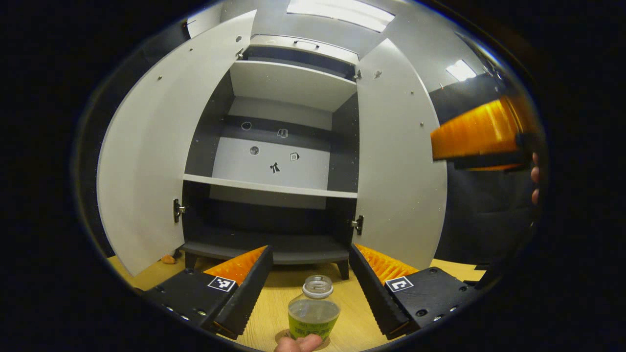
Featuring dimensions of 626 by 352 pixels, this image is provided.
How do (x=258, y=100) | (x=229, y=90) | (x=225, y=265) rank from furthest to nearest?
(x=258, y=100) → (x=229, y=90) → (x=225, y=265)

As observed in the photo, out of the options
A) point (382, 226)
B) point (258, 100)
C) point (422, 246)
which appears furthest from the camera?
point (258, 100)

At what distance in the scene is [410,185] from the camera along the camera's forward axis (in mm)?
259

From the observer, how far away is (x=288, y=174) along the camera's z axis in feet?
2.10

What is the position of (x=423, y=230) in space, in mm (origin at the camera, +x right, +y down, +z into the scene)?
(184, 100, 213)

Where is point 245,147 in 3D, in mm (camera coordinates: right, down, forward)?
(-283, -143, 581)

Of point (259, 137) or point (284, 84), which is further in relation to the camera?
point (259, 137)

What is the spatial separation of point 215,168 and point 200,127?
25.3 cm

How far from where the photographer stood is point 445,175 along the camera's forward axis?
18.9 centimetres

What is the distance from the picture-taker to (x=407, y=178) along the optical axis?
268mm

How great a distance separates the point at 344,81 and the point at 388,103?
0.24 meters

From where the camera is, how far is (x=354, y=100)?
0.51 m

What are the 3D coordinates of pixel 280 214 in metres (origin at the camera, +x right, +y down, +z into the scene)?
(-0.137, 0.158, 0.591)

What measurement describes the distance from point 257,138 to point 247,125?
0.08 m

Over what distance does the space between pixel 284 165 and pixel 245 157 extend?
6.54 inches

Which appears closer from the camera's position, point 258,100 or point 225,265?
point 225,265

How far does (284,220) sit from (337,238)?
0.22m

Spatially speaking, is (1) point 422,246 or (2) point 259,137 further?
(2) point 259,137

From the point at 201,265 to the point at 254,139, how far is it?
58.2 centimetres

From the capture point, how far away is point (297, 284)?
37.4cm

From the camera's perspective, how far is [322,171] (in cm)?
69.0

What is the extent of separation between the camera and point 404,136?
0.912 ft

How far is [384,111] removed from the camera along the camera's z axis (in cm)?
33.6
